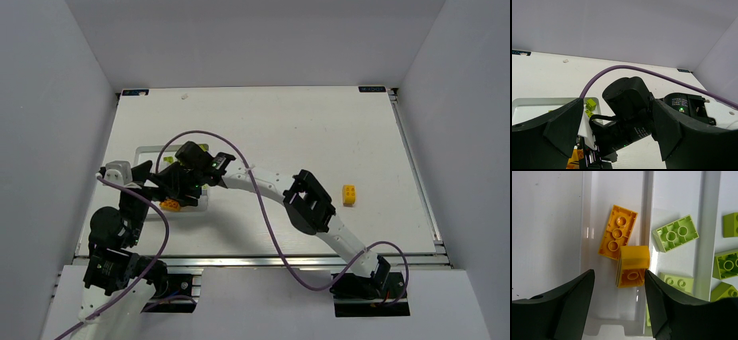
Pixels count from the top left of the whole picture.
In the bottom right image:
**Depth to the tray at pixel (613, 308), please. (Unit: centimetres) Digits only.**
20.1

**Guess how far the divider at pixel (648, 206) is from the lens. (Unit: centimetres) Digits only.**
18.7

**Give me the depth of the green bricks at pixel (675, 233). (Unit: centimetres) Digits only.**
17.6

